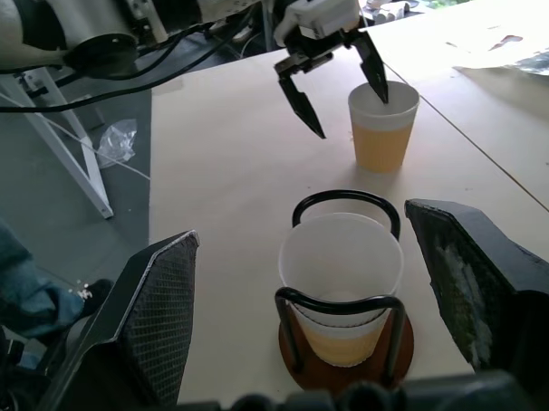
Q1. Is the camera closer to the surface at (74, 50) than to the holder at (344, 379)? Write 1 for yes and 0 for no.
A1. 0

Q2. how far away is the surface at (249, 195) from the holder at (344, 379)
I need it in inches.
A2. about 8.5 inches

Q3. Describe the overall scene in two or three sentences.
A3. Two cups with white tops and yellowish lower parts are on a pale table, and the nearer one sits in a holder with black handles and a brown base. A robot arm with a black gripper reaches toward the farther cup, while two dark gripper jaws frame the view from below. A grey floor is visible to the left of the table, along with part of a person.

Q4. Depth to the surface at (548, 69), please. I need it in inches.
A4. about 17.7 inches

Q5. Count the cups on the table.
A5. Two cups

Q6. How much farther from the viewer is the surface at (181, 140) than the surface at (412, 333)? I need it in inches.
A6. about 8.7 inches

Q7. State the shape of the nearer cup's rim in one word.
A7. Round

